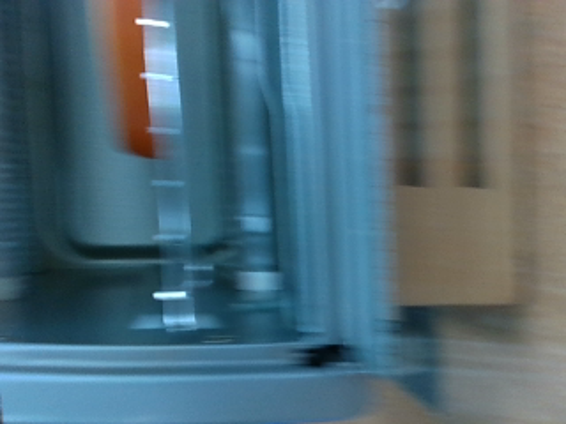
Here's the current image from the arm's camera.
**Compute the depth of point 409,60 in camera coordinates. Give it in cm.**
19.3 centimeters

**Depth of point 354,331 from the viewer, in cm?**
18.9 centimeters

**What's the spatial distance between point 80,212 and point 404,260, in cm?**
27.6 centimeters

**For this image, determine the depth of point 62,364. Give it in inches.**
7.2 inches

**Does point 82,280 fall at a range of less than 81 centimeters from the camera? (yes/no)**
Yes

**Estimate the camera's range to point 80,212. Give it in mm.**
392 millimeters

